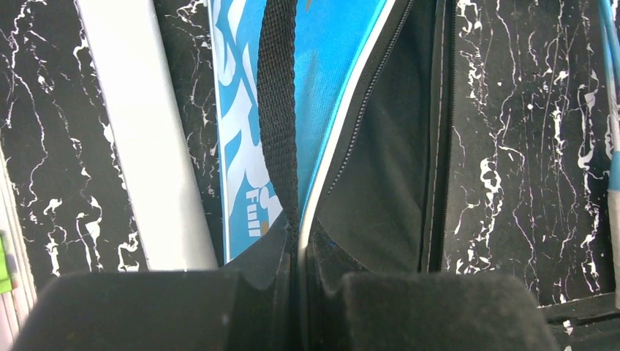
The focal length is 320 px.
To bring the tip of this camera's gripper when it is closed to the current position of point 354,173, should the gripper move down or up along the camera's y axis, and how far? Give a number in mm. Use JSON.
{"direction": "up", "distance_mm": 24}

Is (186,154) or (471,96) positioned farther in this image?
(471,96)

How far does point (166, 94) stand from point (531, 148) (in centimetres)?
42.3

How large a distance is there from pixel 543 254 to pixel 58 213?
22.71 inches

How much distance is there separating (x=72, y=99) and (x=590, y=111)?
1.984 ft

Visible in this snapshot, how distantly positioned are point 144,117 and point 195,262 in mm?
150

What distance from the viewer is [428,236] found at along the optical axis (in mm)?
378

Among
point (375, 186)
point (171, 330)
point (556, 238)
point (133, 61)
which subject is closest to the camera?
point (171, 330)

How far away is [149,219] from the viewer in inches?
11.91

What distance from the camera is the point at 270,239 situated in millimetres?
103

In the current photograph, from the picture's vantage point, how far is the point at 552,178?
0.392 metres

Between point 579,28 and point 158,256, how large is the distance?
1.789 ft

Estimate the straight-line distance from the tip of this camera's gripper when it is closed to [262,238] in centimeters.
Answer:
4.7

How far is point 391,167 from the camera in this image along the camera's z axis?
1.217ft

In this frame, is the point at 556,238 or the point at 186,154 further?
the point at 556,238

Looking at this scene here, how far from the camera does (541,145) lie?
0.387 m

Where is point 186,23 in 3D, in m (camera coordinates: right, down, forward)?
(-0.126, -0.167, 0.339)

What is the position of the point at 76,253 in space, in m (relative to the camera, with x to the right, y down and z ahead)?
(-0.251, 0.082, 0.345)

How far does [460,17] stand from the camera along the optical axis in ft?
1.193

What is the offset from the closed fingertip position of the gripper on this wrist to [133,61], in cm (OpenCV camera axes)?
(-16.4, -13.2, 15.7)

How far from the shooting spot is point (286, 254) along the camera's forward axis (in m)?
0.091

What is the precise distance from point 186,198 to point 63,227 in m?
0.151

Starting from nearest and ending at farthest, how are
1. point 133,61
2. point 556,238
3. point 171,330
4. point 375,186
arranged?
point 171,330, point 133,61, point 375,186, point 556,238

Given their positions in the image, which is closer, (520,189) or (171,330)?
(171,330)

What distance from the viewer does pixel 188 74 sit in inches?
13.50

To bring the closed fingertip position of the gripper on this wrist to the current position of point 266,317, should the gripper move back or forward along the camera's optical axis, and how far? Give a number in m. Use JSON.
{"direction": "back", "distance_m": 0.101}

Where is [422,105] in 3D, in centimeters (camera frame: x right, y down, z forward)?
(13.7, -8.5, 36.7)
